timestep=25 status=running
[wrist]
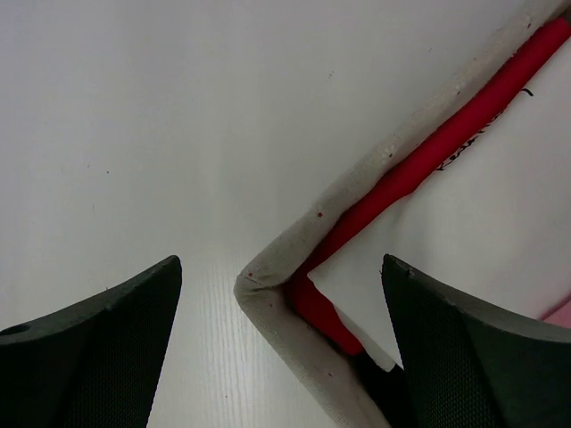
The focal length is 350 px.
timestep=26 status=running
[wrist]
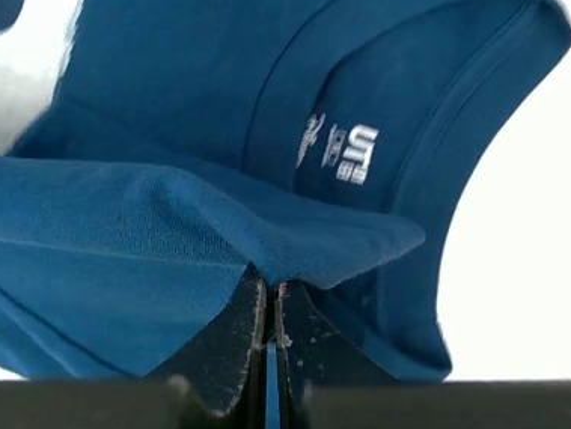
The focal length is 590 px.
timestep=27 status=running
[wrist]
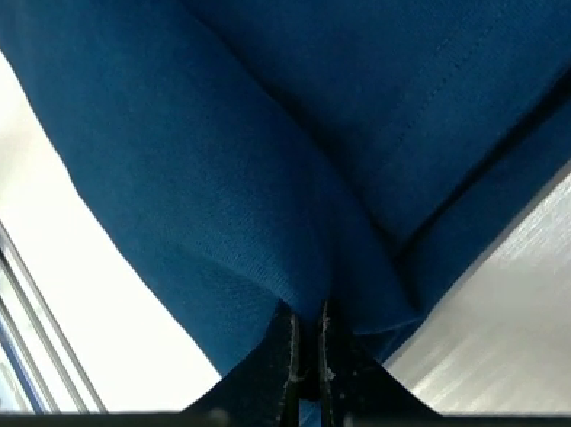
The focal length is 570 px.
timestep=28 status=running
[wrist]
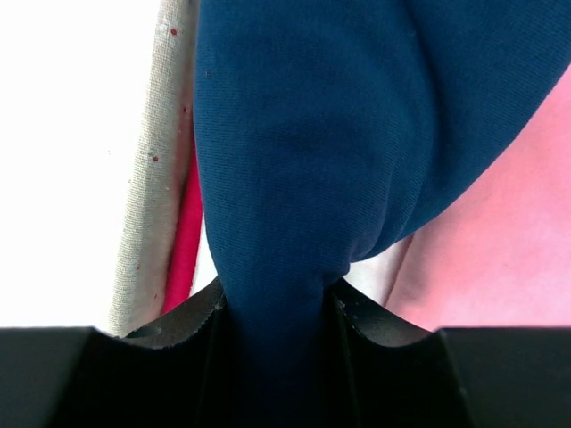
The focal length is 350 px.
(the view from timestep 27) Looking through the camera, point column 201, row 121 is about 14.9 centimetres away.
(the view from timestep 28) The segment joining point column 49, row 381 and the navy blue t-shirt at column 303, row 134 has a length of 8.0 centimetres.
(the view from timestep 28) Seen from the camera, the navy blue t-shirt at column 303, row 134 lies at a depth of 9.7 centimetres.
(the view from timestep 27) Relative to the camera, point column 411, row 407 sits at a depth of 8.2 centimetres.
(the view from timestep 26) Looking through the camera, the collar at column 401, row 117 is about 23.5 centimetres away.
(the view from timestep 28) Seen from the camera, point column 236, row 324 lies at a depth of 10.3 centimetres.
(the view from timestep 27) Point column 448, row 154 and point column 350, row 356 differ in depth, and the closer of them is point column 350, row 356.
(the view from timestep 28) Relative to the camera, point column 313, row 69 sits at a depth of 9.4 centimetres.
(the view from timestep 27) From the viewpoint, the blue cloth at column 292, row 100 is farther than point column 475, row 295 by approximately 2.9 centimetres.
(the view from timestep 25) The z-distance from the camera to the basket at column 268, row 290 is 18.9 centimetres.
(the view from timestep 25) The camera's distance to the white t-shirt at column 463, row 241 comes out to 17.0 centimetres.
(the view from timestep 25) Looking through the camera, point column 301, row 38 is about 39.2 centimetres away.
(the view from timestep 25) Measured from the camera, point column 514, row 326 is 7.5 centimetres away.
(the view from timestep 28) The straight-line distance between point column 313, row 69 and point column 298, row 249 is 5.0 centimetres.
